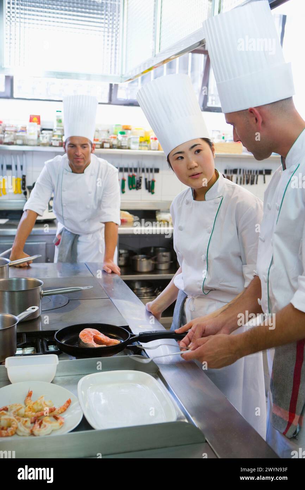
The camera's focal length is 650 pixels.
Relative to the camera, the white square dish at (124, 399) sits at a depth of 184.7 cm.
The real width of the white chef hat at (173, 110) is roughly 27.8 cm.
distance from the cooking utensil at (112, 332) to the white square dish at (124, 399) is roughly 40.4 cm
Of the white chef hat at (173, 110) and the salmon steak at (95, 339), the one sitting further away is the white chef hat.
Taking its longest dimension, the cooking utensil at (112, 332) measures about 42.3 cm.
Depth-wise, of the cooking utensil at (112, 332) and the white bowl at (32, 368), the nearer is the white bowl.
